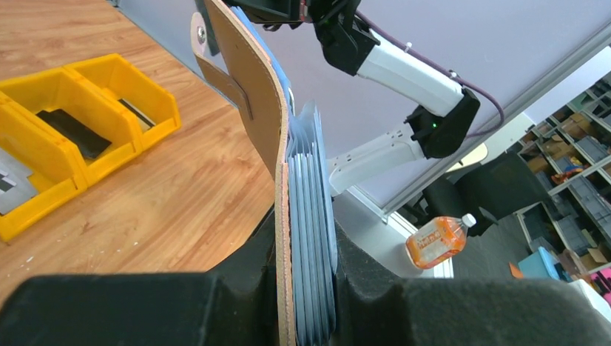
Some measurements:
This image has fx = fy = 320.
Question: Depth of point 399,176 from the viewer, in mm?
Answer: 923

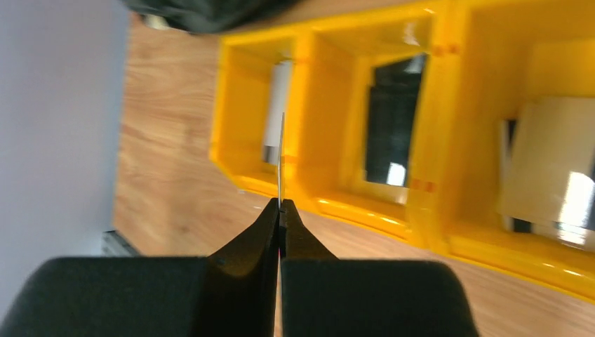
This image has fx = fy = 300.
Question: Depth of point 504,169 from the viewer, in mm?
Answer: 227

